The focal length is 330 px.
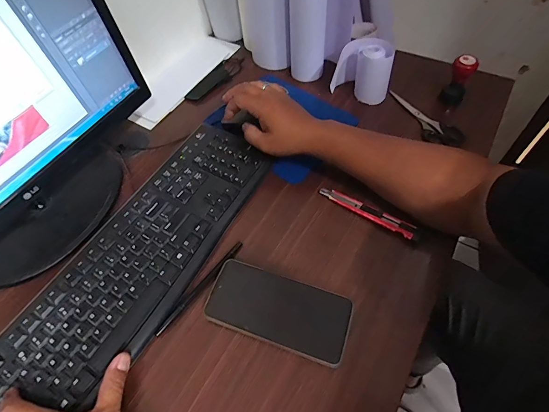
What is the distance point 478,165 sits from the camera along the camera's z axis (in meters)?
0.384

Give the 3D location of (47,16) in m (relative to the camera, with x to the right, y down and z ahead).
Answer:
(-0.251, -0.209, 0.359)

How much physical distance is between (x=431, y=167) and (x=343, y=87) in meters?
0.275

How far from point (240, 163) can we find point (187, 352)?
10.39 inches

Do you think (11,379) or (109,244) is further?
(109,244)

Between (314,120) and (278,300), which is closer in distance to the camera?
(278,300)

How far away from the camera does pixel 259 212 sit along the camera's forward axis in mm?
470

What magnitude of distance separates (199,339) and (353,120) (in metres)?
0.422

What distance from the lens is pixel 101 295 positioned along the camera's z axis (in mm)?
407

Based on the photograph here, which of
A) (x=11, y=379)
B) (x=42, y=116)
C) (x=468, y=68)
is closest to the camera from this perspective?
(x=11, y=379)

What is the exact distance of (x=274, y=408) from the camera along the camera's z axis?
354 mm

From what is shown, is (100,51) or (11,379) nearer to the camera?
(11,379)

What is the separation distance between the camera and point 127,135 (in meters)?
0.575

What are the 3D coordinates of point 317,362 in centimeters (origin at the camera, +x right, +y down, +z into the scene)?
(4.6, 16.7, 36.3)

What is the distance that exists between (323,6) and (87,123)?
1.340ft

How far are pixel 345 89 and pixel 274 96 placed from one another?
19.7 cm

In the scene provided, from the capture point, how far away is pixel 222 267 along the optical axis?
16.49 inches

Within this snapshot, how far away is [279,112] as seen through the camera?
1.513ft

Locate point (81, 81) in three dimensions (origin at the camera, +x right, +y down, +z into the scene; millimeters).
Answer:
(-247, -160, 420)

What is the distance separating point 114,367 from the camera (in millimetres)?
354

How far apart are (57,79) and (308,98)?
15.10 inches

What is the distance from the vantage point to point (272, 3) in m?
0.557

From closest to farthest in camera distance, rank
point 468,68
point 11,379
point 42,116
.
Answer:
point 11,379
point 42,116
point 468,68
